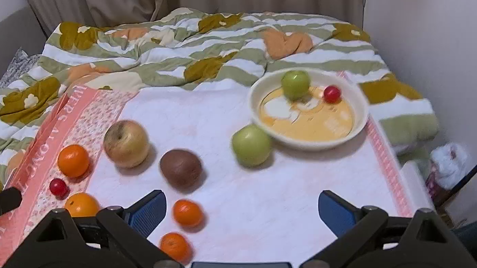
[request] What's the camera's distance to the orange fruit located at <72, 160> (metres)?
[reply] 0.340 metres from the camera.
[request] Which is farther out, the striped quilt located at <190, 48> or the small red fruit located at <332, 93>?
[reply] I'd go with the striped quilt.
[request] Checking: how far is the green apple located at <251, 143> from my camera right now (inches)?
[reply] It's roughly 13.2 inches from the lens.
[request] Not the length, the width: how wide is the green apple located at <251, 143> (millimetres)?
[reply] I'd estimate 52 millimetres.
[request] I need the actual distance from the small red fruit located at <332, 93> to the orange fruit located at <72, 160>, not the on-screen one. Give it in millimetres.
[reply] Roughly 453 millimetres.
